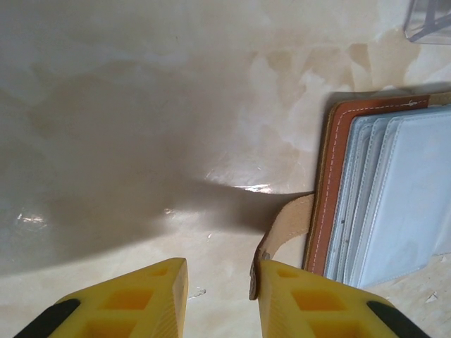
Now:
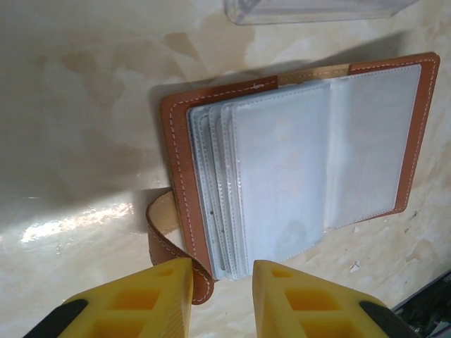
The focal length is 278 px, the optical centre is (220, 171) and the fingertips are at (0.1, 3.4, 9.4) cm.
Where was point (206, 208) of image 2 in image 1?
[340, 216]
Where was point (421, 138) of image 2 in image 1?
out of view
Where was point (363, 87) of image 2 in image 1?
out of view
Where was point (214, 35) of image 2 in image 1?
[388, 50]
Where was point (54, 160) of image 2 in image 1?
[232, 151]
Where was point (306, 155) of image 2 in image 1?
[441, 177]
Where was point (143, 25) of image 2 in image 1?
[337, 33]
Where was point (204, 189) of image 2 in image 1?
[343, 197]
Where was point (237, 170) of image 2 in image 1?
[382, 183]
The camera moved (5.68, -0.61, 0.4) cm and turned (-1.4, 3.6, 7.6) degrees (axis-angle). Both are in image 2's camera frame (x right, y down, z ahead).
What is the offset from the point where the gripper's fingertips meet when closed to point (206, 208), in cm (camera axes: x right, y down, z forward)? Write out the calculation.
Same point in image 1: (340, 216)
Lens distortion: small
Corrected for the turn = (340, 216) rotated by (1.4, -3.6, -7.6) degrees = (324, 193)
Disparity in x = 324 - 206 = 118 px
Pixels from centre = 324 - 220 = 104 px
Depth = (focal length * move right - pixels from centre * move ahead) / disparity = (278 * 5.68 - 104 * 0.4) / 118 = (1579.04 - 41.6) / 118 = 1537.44 / 118 = 13.0 cm
Right of the camera = (x - centre x) * depth / focal length = (206 - 220) * 13.0 / 278 = -0.7 cm
Down from the camera = (y - centre y) * depth / focal length = (208 - 171) * 13.0 / 278 = 1.7 cm
From the fingertips = (right, down, depth) - fingertips = (-0.7, 1.7, 13.0) - (0.1, 3.4, 9.4) = (-0.8, -1.7, 3.6) cm
Between the fingers? no
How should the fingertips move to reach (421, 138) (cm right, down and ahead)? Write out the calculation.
Same point in image 1: out of view, so can't triangulate
Estimated depth ~ 17.1 cm
Right of the camera ~ 12.5 cm
Down from the camera ~ -2.1 cm
From the fingertips = (right, down, depth) - fingertips = (12.5, -2.1, 17.1) - (0.1, 3.4, 9.4) = (12.4, -5.5, 7.7) cm
Between the fingers? no
